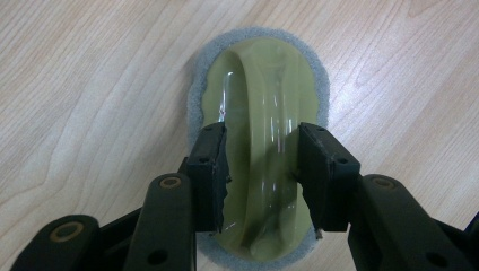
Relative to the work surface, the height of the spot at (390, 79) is 0mm.
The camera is 157mm above the work surface.
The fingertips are 44mm off the work surface.
